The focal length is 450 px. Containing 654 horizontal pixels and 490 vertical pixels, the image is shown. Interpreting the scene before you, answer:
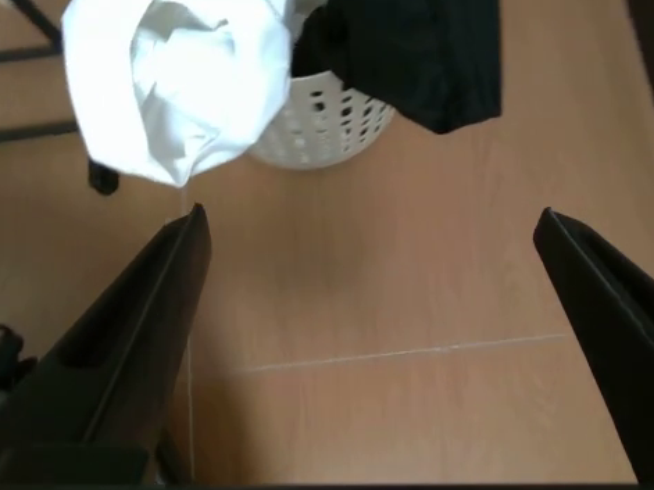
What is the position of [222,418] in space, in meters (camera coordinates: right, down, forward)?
(-0.155, 0.262, 0.686)

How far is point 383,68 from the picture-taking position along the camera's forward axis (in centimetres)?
43.1

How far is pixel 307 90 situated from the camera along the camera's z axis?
0.47m

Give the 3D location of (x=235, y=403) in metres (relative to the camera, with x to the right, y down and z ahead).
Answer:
(-0.137, 0.240, 0.690)

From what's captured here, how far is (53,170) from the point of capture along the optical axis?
812 millimetres

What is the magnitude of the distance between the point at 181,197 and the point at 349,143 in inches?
12.17

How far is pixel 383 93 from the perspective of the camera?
0.45 m

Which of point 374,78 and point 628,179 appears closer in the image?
point 374,78

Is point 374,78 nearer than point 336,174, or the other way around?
point 374,78

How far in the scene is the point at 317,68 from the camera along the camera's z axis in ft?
1.48

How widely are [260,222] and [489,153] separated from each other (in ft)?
1.32

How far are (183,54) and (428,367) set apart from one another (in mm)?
530

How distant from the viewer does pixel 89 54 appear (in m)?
0.43

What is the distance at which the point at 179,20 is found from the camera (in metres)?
0.43

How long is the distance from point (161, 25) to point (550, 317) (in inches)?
25.51

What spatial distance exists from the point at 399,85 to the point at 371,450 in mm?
506

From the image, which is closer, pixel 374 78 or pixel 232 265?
pixel 374 78

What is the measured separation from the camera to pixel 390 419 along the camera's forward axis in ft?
2.19

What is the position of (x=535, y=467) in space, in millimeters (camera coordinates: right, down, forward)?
(302, 321, 638)

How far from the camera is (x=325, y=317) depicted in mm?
713

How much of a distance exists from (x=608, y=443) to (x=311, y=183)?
600mm
